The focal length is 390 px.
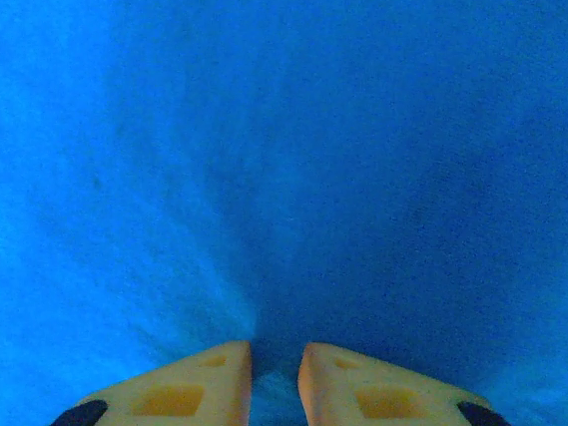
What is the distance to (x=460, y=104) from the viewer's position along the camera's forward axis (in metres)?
0.073

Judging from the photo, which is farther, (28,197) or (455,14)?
(28,197)

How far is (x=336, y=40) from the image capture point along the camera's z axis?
77mm

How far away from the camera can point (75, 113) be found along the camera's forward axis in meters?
0.094

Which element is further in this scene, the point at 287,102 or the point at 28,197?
the point at 28,197

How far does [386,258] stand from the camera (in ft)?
0.264

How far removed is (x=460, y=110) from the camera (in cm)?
7.3

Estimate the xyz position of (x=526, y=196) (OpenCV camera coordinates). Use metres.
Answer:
(0.045, -0.003, 0.073)

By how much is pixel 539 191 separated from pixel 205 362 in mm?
72

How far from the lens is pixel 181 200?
90mm

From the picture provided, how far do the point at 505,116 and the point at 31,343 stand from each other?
0.132m

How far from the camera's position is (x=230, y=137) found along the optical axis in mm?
85

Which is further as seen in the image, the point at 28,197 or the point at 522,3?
the point at 28,197

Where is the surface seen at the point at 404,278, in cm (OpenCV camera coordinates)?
(2.5, 1.4, 8.1)

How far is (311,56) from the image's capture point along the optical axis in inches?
3.08

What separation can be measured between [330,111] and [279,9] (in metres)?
0.023

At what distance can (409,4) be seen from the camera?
7.3cm

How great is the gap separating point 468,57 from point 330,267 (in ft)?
0.158

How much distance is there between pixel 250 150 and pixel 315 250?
26 mm

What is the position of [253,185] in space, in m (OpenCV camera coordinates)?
(-0.007, -0.006, 0.085)

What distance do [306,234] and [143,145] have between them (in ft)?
0.143
